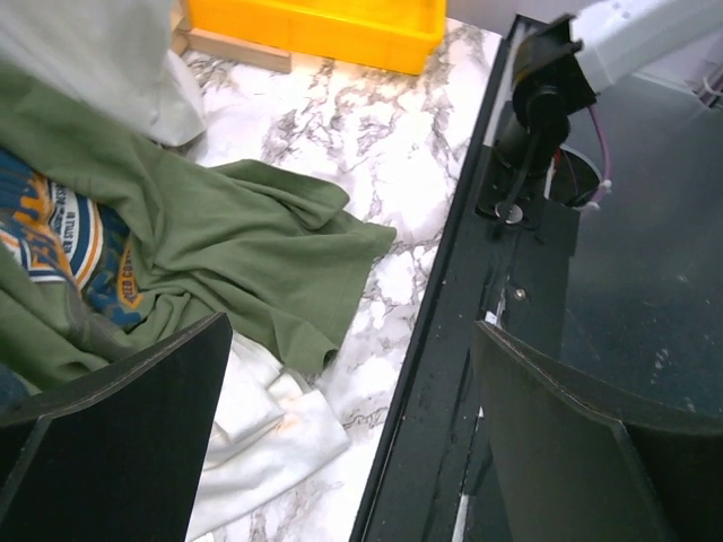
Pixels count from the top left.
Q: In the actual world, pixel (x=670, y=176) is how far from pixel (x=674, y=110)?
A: 14.3 centimeters
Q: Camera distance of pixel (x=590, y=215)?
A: 49.8 centimeters
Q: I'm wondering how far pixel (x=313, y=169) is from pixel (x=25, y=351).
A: 32.7 centimeters
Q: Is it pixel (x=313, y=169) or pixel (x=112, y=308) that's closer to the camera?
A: Pixel (x=112, y=308)
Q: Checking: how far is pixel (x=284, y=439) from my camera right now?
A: 32.6 centimeters
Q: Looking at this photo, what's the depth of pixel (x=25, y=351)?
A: 20.9 centimeters
